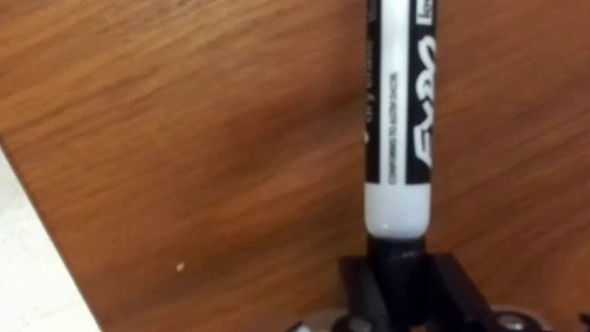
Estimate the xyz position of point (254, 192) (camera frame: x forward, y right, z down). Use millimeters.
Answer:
(213, -14, 9)

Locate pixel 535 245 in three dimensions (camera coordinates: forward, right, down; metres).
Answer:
(0.210, 0.080, 0.027)

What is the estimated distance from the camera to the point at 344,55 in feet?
0.67

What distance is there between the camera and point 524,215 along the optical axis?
20.9 centimetres

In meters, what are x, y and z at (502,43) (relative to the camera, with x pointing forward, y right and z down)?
(0.202, 0.065, -0.038)

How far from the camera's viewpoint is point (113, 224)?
0.710 feet

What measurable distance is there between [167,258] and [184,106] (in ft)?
0.17

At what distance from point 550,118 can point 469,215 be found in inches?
1.56

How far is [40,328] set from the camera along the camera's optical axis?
3.448 feet

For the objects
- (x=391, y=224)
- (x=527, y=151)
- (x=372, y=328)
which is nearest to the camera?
(x=372, y=328)

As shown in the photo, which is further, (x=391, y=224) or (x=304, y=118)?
(x=304, y=118)

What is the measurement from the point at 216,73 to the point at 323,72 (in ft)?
0.11

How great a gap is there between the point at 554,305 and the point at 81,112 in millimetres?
171

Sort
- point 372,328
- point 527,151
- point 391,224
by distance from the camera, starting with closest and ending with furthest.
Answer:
point 372,328 → point 391,224 → point 527,151

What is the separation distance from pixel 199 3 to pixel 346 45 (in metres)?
0.05

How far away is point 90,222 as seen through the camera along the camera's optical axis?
0.22m

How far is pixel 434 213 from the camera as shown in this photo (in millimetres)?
211

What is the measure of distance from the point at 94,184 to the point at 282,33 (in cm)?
8.0

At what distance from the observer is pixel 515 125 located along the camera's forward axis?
20.5 cm

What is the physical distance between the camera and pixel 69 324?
1049mm

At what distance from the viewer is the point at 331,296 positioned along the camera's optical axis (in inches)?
8.53

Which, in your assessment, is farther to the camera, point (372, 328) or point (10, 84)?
point (10, 84)

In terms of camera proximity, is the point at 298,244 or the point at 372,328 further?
the point at 298,244
